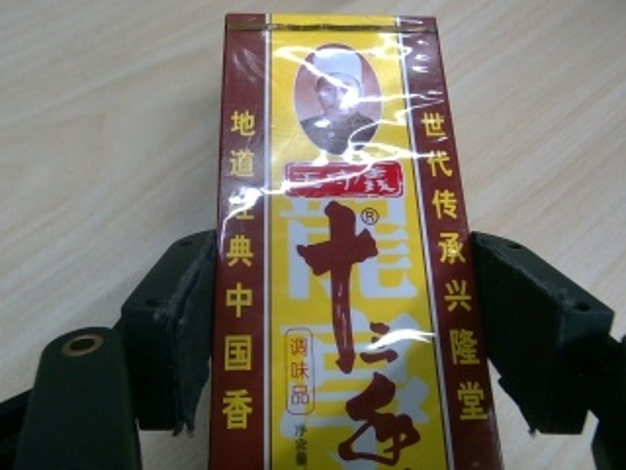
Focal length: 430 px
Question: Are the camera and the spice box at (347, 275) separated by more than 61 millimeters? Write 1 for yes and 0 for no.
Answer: 1

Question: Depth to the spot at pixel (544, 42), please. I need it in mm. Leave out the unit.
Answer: 174

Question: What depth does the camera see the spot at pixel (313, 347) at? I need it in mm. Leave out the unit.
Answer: 79

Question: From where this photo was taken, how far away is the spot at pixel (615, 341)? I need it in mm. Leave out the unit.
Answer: 67

